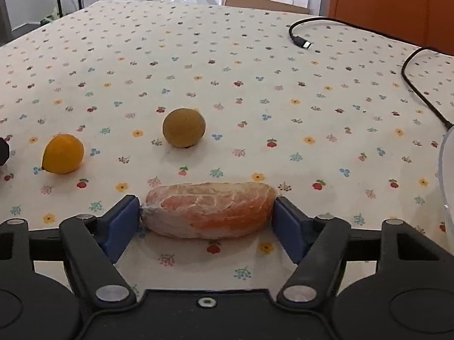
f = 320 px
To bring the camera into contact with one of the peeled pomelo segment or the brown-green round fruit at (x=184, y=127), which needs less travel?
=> the peeled pomelo segment
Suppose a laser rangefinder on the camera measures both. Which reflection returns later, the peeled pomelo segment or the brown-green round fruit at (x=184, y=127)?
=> the brown-green round fruit
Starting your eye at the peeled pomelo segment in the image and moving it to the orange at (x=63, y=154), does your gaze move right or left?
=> left
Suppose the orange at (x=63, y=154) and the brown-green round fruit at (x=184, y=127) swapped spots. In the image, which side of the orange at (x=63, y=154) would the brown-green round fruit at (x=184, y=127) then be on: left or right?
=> left
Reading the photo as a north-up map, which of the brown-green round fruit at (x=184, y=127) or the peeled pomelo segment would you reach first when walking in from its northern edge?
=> the brown-green round fruit
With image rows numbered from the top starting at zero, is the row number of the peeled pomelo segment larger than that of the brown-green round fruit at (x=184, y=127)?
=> yes
